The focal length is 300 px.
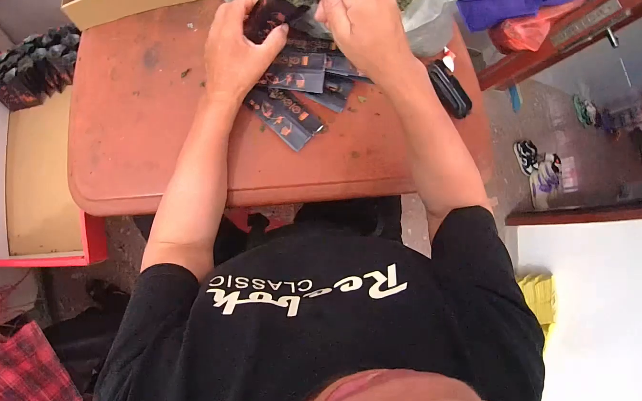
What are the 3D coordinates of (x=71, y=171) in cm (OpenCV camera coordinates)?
(-38.4, -4.0, 33.4)

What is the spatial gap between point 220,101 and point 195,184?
0.342 feet

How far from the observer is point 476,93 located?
51.3 cm

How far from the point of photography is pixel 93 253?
0.41m

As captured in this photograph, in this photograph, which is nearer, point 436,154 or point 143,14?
point 436,154

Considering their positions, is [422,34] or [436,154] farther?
[422,34]

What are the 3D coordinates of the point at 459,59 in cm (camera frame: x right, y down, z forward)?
(30.0, -28.3, 51.1)

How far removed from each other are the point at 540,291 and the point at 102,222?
1.82m

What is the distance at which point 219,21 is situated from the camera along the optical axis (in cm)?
29.3

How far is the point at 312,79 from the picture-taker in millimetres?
381

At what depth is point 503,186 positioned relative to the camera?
5.284ft

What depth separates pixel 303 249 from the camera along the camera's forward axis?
0.32 meters

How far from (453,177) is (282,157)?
0.747ft

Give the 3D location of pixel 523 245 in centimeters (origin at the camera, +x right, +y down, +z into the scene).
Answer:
(124.2, 28.2, 145.8)

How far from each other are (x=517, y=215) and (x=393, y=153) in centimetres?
168.3

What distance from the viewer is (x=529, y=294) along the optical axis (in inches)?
47.13

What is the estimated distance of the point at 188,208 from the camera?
0.32 metres

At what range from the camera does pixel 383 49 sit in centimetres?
23.7

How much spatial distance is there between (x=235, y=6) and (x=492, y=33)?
0.76 meters

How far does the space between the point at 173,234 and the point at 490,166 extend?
571 millimetres
